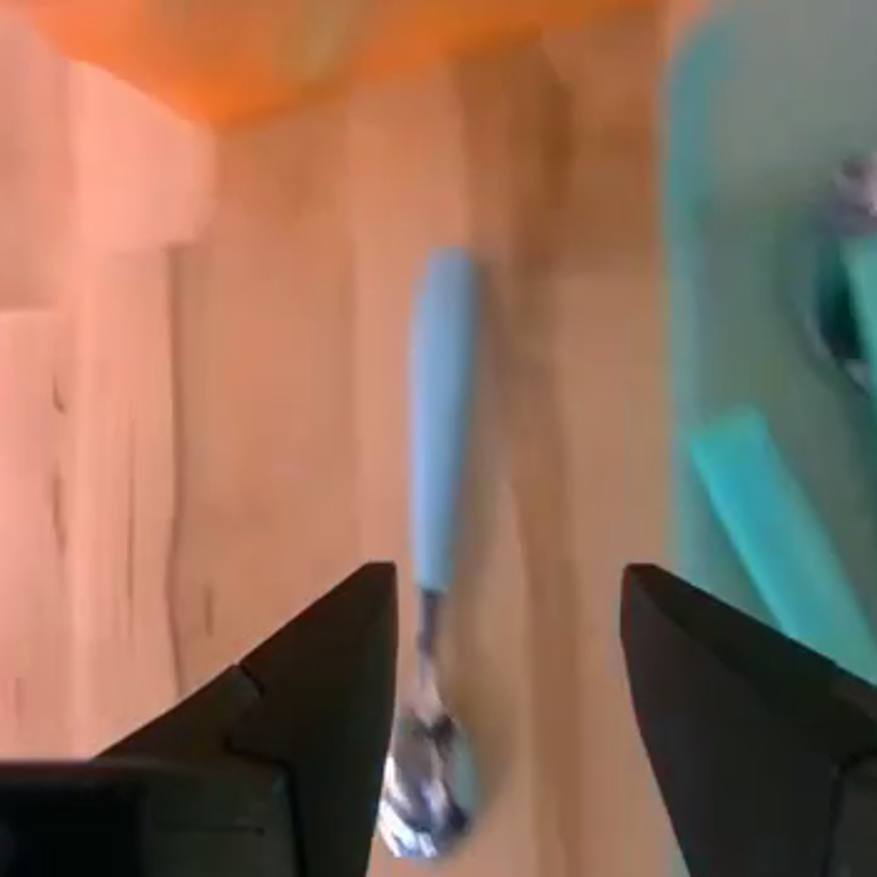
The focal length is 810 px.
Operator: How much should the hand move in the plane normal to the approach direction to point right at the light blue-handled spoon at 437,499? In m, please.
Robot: 0.011 metres to the left, then 0.027 metres down
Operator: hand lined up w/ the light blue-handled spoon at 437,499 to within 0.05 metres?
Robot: yes
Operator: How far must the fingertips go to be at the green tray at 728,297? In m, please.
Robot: 0.128 metres
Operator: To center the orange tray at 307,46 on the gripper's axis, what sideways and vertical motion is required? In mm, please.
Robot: 48 millimetres to the left, then 88 millimetres up
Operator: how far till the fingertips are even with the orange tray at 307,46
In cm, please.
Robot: 16.0 centimetres
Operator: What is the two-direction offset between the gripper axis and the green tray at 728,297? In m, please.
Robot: 0.063 metres to the right, then 0.024 metres up
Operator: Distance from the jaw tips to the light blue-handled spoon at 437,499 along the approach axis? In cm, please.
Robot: 9.7 centimetres
